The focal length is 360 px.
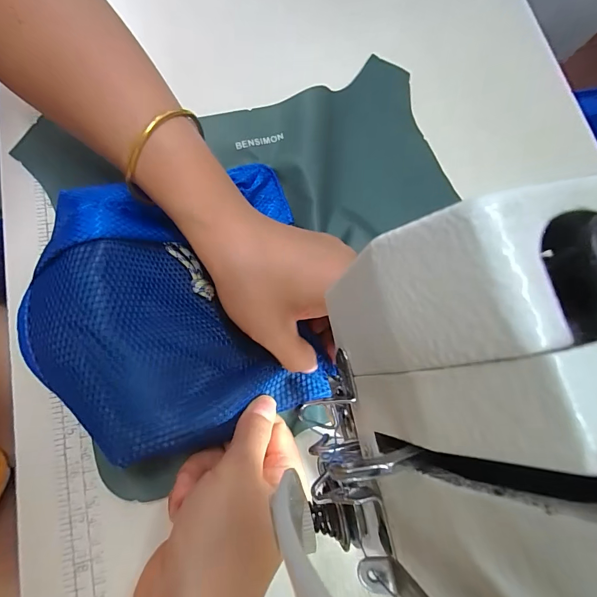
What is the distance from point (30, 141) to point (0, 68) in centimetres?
8.7

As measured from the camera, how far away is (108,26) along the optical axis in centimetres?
17.9

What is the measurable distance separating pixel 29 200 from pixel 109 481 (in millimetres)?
204

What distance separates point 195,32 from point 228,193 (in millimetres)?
519

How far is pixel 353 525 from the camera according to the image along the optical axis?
125 millimetres

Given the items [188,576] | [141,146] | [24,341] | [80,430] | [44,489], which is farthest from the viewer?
[44,489]

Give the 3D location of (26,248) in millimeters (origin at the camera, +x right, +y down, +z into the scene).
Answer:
(-192, -36, 241)

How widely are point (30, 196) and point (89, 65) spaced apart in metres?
0.129

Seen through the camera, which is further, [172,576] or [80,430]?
[80,430]

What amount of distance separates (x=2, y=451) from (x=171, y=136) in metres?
0.366

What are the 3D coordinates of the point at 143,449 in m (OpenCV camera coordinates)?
(-0.085, 0.081, 0.193)

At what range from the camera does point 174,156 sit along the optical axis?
0.602ft

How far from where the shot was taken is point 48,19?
0.165 metres

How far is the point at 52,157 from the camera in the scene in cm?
26.1

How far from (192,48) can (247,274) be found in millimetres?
584

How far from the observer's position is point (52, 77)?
173 mm

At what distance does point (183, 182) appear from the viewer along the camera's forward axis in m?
0.184

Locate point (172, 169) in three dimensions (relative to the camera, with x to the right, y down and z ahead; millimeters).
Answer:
(-67, -68, 182)

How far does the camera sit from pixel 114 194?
21.8cm

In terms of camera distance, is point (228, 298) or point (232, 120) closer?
point (228, 298)

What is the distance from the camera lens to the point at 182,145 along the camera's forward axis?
0.186 metres

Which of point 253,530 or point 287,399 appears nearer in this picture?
point 253,530

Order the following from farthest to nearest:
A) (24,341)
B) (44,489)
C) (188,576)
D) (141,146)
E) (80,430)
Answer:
(44,489) → (80,430) → (24,341) → (141,146) → (188,576)
